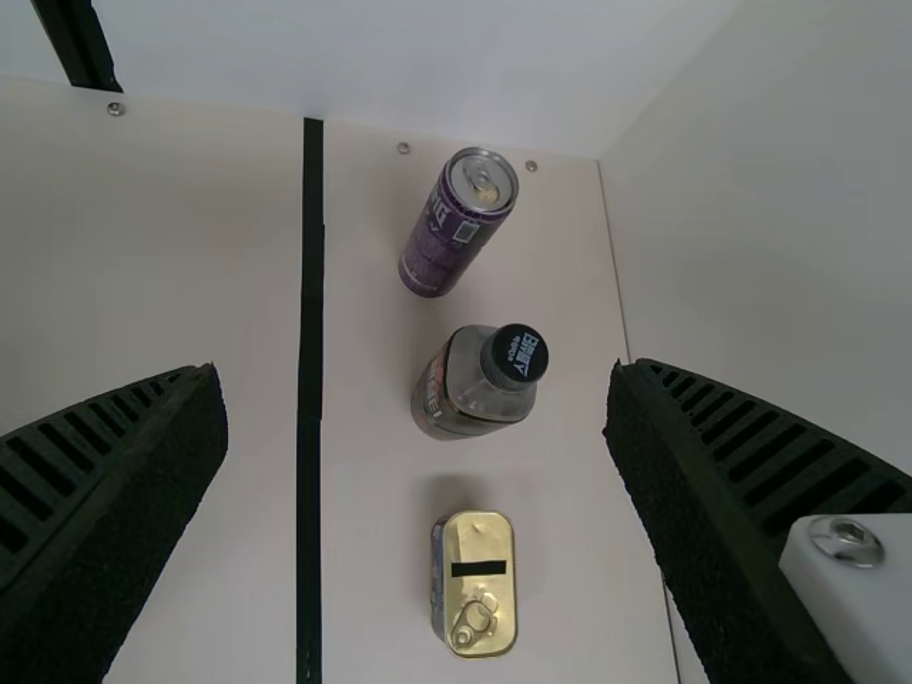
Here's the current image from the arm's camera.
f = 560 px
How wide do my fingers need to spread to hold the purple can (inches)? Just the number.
2.0
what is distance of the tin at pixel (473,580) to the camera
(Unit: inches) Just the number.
16.1
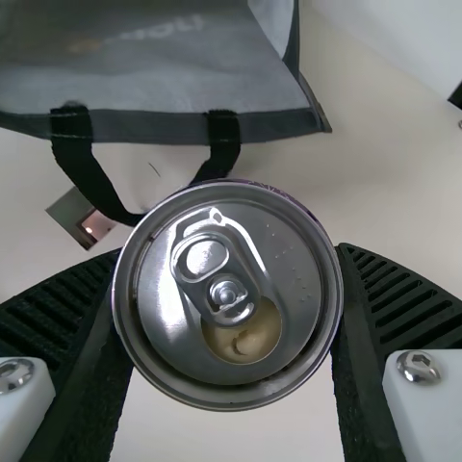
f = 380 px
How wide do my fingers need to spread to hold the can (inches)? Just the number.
2.2
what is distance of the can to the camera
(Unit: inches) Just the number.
3.4
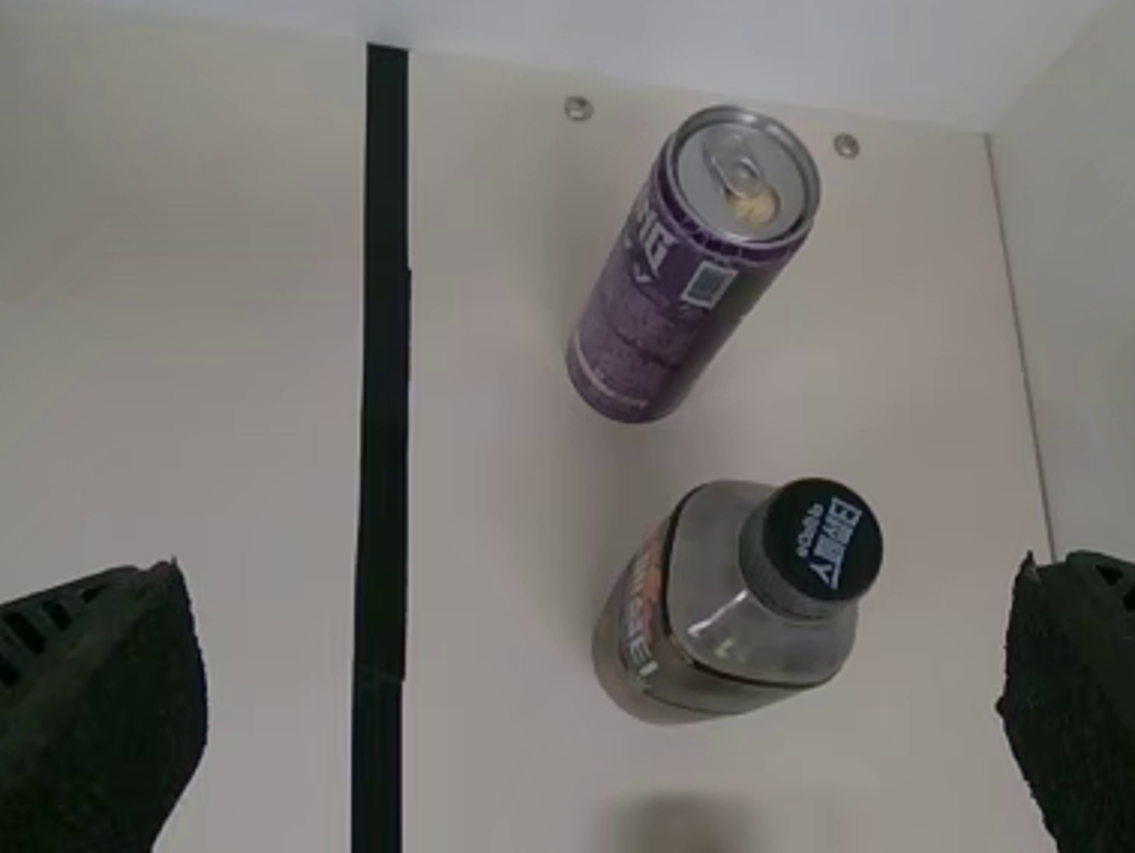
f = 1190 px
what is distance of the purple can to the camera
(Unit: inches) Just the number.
15.2
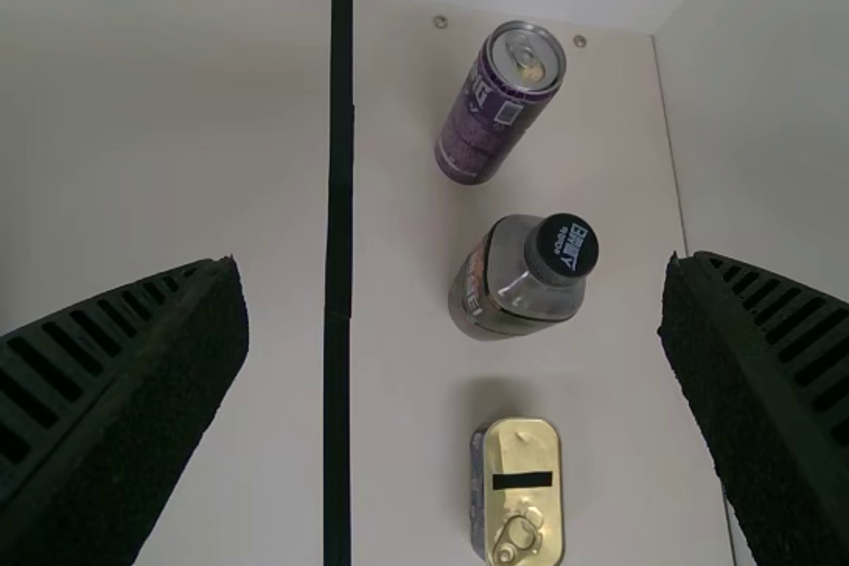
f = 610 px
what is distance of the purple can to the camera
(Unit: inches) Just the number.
15.3
